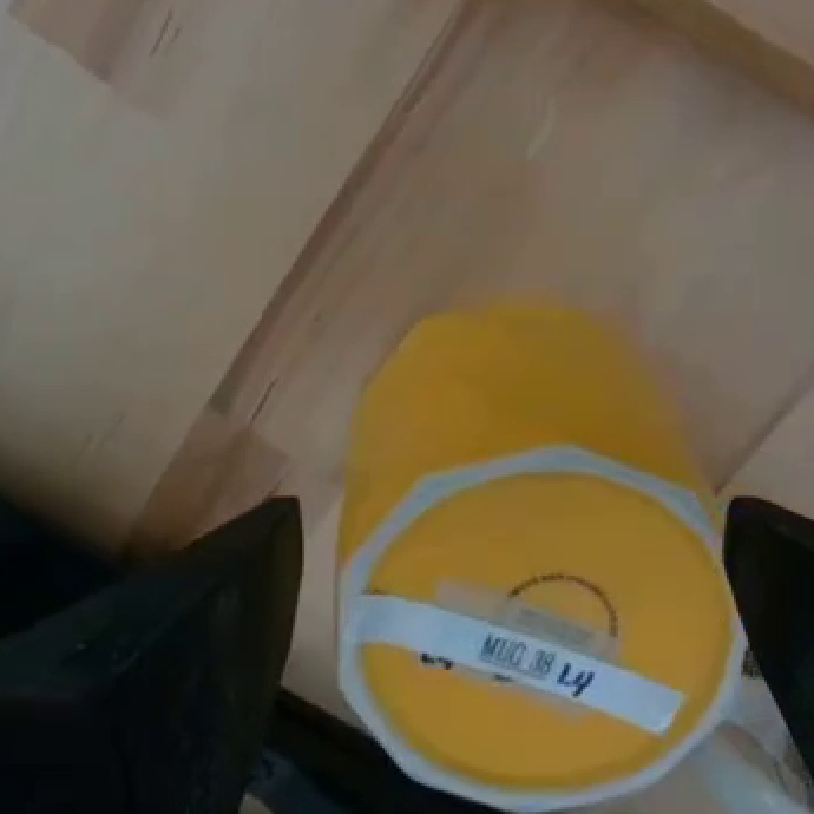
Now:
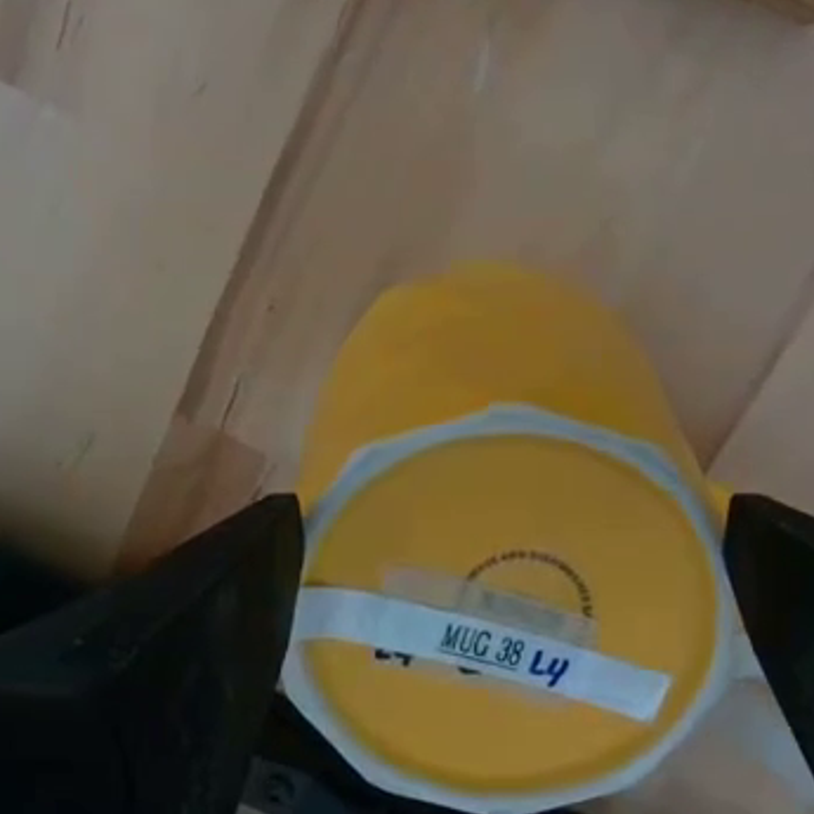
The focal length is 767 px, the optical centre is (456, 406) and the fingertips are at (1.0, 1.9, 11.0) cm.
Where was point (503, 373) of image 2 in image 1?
[551, 415]
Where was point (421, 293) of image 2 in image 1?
[470, 327]
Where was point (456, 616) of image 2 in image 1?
[497, 629]
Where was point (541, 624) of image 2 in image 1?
[572, 640]
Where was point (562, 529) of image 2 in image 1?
[598, 557]
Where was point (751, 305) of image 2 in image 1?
[762, 371]
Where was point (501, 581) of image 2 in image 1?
[539, 600]
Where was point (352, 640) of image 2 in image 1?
[402, 645]
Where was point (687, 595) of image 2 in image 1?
[705, 625]
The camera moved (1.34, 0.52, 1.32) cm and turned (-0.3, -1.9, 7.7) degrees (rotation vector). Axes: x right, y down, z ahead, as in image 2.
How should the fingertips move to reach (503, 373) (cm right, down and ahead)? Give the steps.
Same point in image 1: (551, 415)
Lens distortion: small
Corrected for the turn = (551, 415) rotated by (0.3, 1.9, -7.7) degrees = (577, 396)
Shift in x = 577 − 503 = 74 px
Pixels from centre = 577 − 456 = 121 px
Depth = (focal length × move right − pixels from centre × move ahead) / shift = (767 × 1.34 − 121 × 1.32) / 74 = (1027.78 − 159.72) / 74 = 868.06 / 74 = 11.7 cm
Right of the camera = (x − centre x) × depth / focal length = (503 − 456) × 11.7 / 767 = 0.7 cm
Down from the camera = (y − centre y) × depth / focal length = (373 − 406) × 11.7 / 767 = -0.5 cm
Offset = (right, down, depth) − fingertips = (0.7, -0.5, 11.7) − (1.0, 1.9, 11.0) = (-0.3, -2.4, 0.7) cm
Would the fingertips close on that exact spot? no
